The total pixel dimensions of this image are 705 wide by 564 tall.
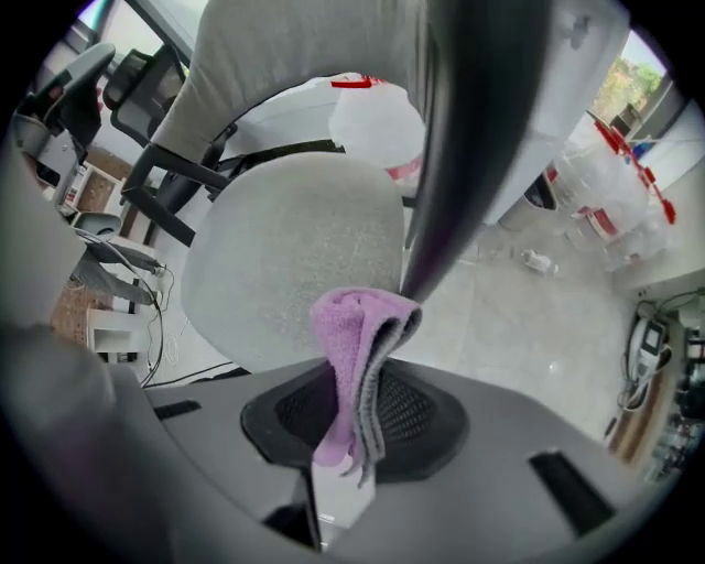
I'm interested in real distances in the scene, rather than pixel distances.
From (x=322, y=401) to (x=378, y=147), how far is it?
0.544m

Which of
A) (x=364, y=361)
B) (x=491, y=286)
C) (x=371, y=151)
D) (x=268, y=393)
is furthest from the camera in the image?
(x=491, y=286)

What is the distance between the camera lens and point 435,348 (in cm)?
57.4

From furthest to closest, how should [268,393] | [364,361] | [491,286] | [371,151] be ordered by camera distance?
1. [491,286]
2. [371,151]
3. [364,361]
4. [268,393]

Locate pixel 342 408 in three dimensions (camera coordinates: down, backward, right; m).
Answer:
(0.085, -0.091, -0.009)

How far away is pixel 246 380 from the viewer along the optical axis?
0.210ft

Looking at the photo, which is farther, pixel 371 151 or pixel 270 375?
pixel 371 151

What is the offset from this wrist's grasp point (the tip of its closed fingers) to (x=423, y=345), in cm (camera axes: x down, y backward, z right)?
(20.8, -47.6, 26.5)

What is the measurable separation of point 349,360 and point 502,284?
0.768 meters

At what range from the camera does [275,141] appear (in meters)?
0.828

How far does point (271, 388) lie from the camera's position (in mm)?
62

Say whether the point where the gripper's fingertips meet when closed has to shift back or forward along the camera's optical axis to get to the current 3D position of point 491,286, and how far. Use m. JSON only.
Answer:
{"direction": "forward", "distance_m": 0.458}

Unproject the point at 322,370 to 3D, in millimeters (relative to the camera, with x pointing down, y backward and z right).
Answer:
(54, -87, -19)

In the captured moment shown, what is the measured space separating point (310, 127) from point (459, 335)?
1259mm

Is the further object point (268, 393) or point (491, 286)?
point (491, 286)

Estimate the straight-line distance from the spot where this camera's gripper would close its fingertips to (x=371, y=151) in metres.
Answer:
0.517

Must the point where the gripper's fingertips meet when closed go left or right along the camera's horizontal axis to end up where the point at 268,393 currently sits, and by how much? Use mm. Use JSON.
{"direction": "left", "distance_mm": 31}

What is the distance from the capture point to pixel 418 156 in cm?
42.5

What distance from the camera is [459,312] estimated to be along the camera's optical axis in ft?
1.895

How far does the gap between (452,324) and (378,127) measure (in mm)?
694

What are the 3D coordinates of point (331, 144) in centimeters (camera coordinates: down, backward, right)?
(-78.6, -82.5, -14.8)

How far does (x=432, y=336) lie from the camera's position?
58.3cm

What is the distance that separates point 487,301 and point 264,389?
759mm

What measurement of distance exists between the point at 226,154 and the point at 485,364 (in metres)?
2.066

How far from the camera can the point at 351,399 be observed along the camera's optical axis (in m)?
0.088

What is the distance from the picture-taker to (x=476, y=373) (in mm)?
524
